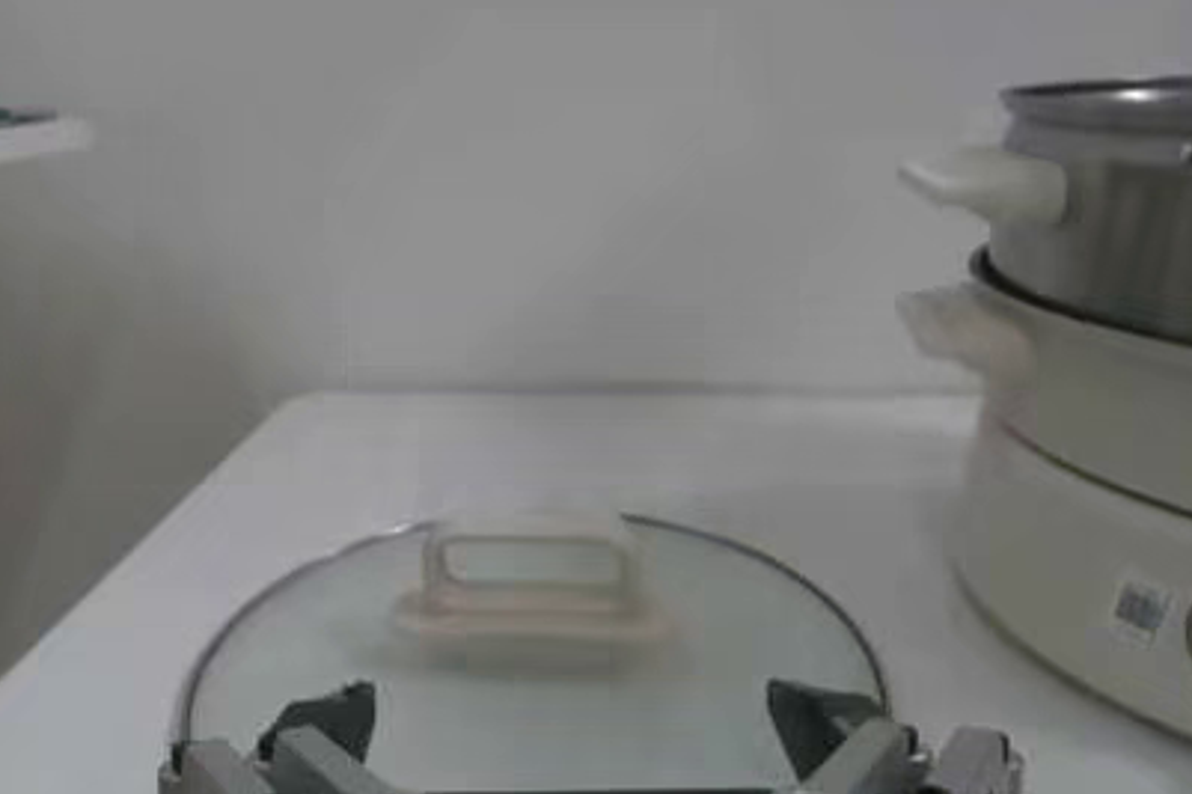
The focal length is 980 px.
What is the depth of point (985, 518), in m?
0.425
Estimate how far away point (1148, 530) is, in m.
0.340
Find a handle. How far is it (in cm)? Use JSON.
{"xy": [1012, 188], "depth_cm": 35.8}
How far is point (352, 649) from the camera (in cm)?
42.9
